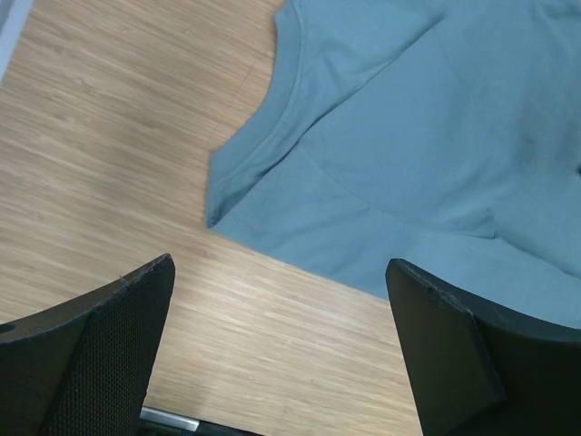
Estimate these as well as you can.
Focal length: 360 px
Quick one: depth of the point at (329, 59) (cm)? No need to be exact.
34 cm or so.

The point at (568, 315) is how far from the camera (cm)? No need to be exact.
It's roughly 42 cm from the lens.

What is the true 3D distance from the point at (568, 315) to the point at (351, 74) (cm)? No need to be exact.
~38 cm

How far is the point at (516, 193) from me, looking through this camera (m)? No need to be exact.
Approximately 0.40 m.

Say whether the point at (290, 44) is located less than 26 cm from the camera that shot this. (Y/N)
N

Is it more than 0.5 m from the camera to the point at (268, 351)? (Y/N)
N

